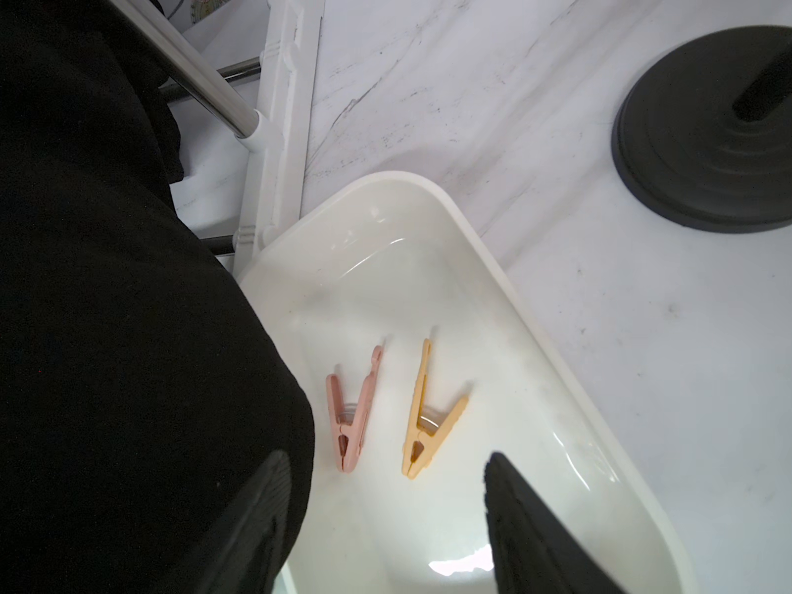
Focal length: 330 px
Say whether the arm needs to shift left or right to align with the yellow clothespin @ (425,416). Right
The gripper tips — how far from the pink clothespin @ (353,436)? 133 millimetres
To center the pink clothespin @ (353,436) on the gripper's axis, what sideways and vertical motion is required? Left: 22 millimetres / down: 94 millimetres
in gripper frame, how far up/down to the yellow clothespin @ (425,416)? Down: 79 millimetres
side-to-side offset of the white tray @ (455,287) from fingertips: Right: 46 millimetres
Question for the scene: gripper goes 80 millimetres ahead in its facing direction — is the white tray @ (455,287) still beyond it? Yes
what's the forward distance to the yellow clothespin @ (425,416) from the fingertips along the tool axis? 94 millimetres
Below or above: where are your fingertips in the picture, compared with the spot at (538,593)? Above
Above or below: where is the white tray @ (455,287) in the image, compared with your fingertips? Above
